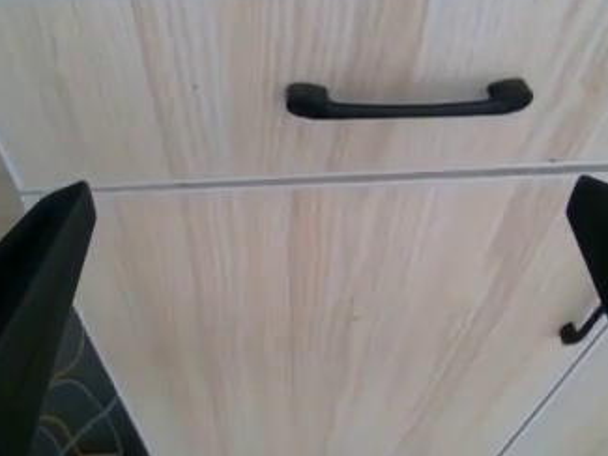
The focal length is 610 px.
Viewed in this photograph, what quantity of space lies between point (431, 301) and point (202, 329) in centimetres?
19.9

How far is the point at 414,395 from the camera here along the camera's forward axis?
0.679m

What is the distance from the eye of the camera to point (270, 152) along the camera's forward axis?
1.233ft

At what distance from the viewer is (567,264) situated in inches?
20.04

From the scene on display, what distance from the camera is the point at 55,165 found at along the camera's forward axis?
0.365m

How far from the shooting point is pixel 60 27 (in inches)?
11.13

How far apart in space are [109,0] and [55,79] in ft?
0.200

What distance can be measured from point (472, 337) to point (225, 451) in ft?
1.134

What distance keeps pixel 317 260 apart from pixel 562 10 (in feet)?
0.811

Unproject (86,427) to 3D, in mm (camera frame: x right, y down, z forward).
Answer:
(-396, 364, 1109)

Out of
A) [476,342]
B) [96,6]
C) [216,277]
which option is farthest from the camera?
[476,342]

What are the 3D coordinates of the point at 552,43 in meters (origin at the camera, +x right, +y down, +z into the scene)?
(0.131, -0.097, 0.326)

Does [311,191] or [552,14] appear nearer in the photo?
[552,14]

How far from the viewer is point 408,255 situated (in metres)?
0.484

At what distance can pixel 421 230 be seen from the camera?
463 mm

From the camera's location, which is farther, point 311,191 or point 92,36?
point 311,191

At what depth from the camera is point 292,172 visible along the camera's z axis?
1.294 feet

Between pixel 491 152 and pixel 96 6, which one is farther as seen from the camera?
pixel 491 152

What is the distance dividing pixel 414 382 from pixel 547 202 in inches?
11.03

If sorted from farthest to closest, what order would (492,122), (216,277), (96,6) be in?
(216,277) > (492,122) > (96,6)

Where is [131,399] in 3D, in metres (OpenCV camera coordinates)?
(-0.174, 0.173, 0.616)

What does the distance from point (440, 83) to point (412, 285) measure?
0.216 m

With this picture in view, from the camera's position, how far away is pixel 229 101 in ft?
1.101
